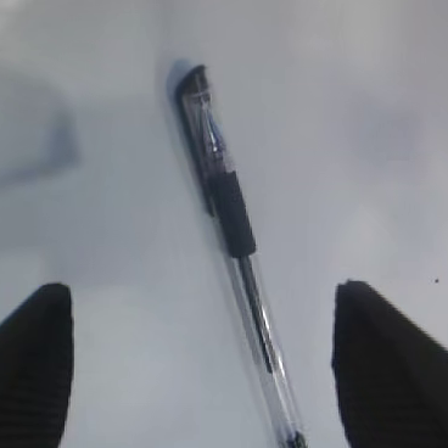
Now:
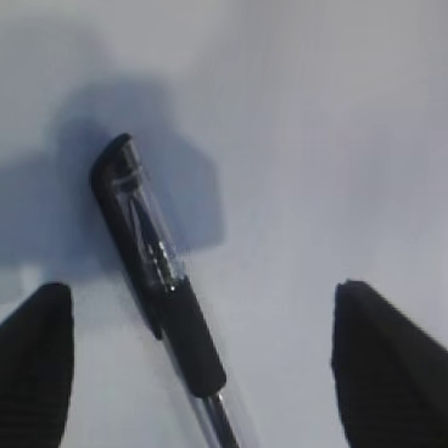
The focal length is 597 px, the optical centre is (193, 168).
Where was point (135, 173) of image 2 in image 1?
[206, 91]
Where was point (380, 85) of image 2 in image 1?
[354, 61]
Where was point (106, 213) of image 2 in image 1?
[184, 118]
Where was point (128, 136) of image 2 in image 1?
[204, 67]
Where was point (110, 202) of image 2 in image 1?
[188, 110]
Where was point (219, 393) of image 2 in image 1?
[251, 256]
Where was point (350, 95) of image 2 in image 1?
[335, 65]
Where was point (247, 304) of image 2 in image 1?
[267, 200]
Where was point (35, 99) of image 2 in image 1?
[146, 36]
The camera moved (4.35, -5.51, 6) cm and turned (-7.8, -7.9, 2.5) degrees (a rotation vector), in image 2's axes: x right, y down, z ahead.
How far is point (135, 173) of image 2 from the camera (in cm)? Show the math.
Same point in image 1: (206, 91)
Lens distortion: small
Corrected for the turn = (206, 91) rotated by (7.8, 7.9, -2.5) degrees = (285, 2)
Shift in y = 2 - 173 = -171 px
Pixels from centre = 2 - 168 = -166 px
Depth = (focal length * move down - pixels from centre * move ahead) / shift = (597 * (-5.51) - (-166) * 6) / (-171) = (-3289.47 - (-996)) / (-171) = -2293.47 / (-171) = 13.4 cm
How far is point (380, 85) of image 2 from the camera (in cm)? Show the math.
Same point in image 1: (354, 61)
Lens distortion: small
Corrected for the turn = (354, 61) rotated by (7.8, 7.9, -2.5) degrees = (447, -43)
Shift in y = -43 - 85 = -128 px
Pixels from centre = -43 - 168 = -211 px
Depth = (focal length * move down - pixels from centre * move ahead) / shift = (597 * (-5.51) - (-211) * 6) / (-128) = (-3289.47 - (-1266)) / (-128) = -2023.47 / (-128) = 15.8 cm
